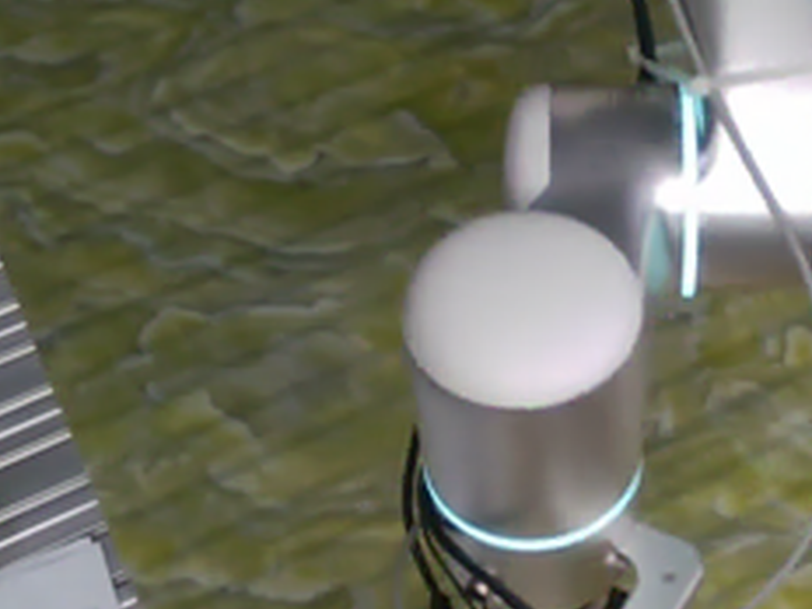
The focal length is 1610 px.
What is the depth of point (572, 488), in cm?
67.3
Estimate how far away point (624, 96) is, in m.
0.727
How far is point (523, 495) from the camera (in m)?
0.669
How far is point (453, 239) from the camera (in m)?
0.604
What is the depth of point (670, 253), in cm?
69.9
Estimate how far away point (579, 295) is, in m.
0.594
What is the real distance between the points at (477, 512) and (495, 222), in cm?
14.5
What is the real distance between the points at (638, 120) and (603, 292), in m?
0.140
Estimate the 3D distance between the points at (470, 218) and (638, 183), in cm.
9.9
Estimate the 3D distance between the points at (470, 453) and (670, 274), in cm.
12.4
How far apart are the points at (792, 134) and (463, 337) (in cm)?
19.6
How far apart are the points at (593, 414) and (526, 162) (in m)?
0.102
